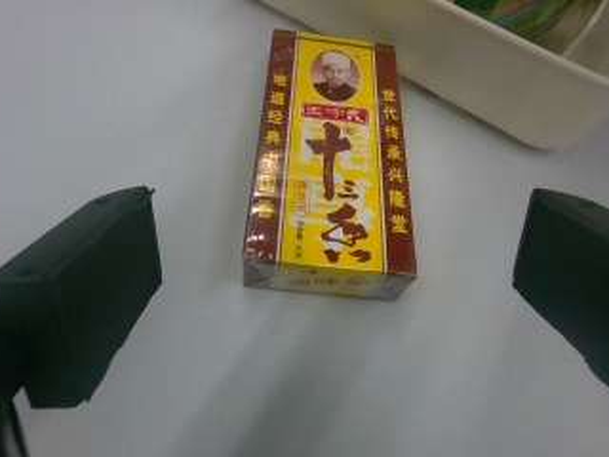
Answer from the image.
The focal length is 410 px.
From the camera's viewpoint, is the point at [99, 421] closer in than the point at [269, 134]?
Yes.

From the camera's viewpoint, is the point at [476, 303] closer in than the point at [155, 48]?
Yes.

From the camera's viewpoint, is the point at [461, 132] closer in than the point at [356, 128]?
No.

Tell me how far into the scene the point at [227, 136] sits, measured from the camera.
~0.188 metres.

How far off is the point at [461, 132] from the point at [227, 136]?
~0.116 metres.

